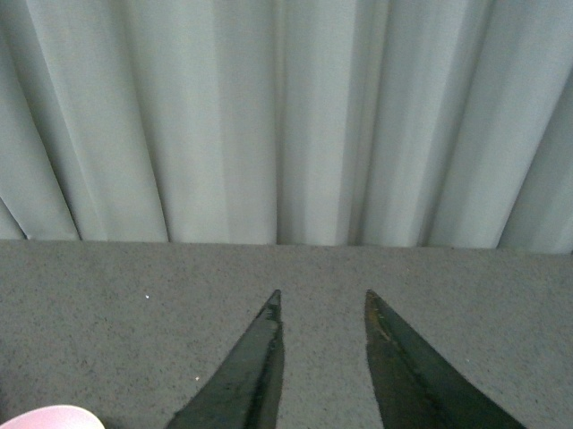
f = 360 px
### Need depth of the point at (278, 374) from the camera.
about 70 mm

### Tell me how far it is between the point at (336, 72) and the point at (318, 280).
about 272 mm

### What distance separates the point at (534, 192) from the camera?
about 562 mm

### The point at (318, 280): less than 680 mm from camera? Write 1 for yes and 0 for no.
1

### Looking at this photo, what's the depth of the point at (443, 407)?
about 61 mm

